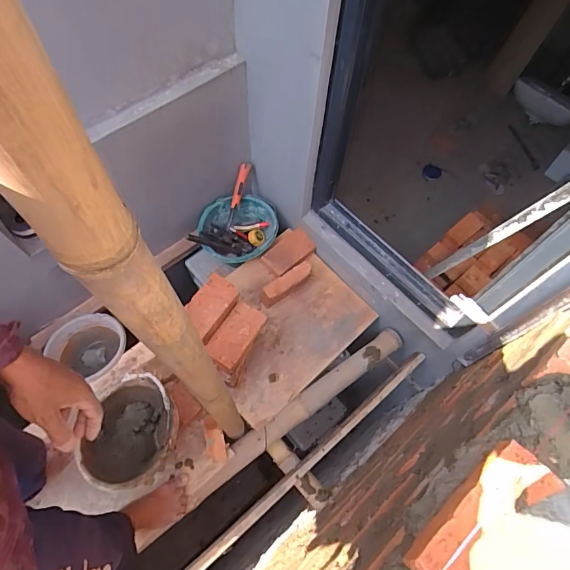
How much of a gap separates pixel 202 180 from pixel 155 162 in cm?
16.5

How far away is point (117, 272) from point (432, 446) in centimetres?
66.1

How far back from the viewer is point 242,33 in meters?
1.078

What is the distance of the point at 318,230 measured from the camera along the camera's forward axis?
1433mm

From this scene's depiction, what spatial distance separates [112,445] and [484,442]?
0.966 meters

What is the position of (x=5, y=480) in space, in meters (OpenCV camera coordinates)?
(-0.292, 0.205, 0.434)

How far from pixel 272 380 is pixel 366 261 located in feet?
1.603

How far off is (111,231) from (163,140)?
1043 millimetres

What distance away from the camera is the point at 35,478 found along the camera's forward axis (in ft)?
2.814

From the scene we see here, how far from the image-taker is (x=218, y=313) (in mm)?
1124

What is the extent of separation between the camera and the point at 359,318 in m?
1.436

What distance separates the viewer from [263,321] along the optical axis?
3.911 feet

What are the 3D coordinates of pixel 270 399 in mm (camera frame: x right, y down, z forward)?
(-45, 353, 1276)

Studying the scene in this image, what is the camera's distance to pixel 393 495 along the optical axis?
69.2 centimetres

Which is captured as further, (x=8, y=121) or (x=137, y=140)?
(x=137, y=140)

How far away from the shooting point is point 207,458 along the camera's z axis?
1.169 metres

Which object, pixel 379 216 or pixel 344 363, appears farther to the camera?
pixel 379 216

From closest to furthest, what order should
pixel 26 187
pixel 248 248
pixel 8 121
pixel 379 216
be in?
pixel 8 121
pixel 26 187
pixel 248 248
pixel 379 216

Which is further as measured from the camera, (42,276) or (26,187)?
(42,276)

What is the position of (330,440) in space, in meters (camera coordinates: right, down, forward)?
(0.135, 0.461, 1.233)

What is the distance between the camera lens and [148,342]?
0.427 m

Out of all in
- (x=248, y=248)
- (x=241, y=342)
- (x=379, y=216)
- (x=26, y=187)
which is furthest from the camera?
(x=379, y=216)

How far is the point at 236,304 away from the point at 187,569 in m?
0.700
